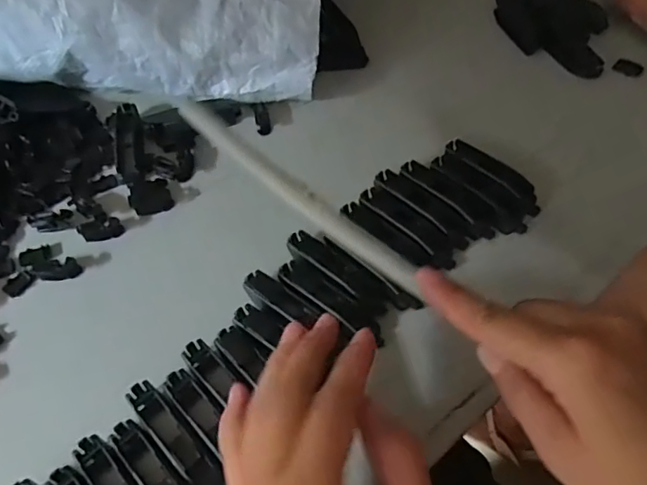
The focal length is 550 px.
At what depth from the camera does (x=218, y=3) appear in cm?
39.8

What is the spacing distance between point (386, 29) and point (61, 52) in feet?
0.875

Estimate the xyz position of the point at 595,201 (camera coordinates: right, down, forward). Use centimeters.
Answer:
(19.9, -3.0, 40.4)

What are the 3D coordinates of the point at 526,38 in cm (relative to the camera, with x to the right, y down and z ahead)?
(17.1, -17.2, 46.4)

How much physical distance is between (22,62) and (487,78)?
0.364m

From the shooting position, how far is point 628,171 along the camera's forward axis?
404mm

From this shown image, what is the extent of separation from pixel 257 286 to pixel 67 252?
0.137m

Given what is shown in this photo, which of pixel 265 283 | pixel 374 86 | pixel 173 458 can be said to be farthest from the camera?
pixel 374 86

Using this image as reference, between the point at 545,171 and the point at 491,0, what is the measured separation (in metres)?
0.201

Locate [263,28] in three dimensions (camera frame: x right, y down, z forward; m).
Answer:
(-0.045, -0.158, 0.402)

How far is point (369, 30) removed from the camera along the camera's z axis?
19.15 inches

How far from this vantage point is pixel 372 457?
209mm

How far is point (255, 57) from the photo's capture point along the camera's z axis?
1.343ft

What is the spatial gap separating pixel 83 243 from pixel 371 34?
29.8 cm

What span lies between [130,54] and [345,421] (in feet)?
1.048

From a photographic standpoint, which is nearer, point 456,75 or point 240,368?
point 240,368

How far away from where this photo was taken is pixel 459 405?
0.305m

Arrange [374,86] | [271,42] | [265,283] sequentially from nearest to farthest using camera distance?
[265,283] < [271,42] < [374,86]

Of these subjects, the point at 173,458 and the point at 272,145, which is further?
the point at 272,145

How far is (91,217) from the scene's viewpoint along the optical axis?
380 millimetres

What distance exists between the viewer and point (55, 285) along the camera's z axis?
35.5cm

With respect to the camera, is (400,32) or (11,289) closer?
(11,289)

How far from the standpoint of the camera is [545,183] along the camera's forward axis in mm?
380
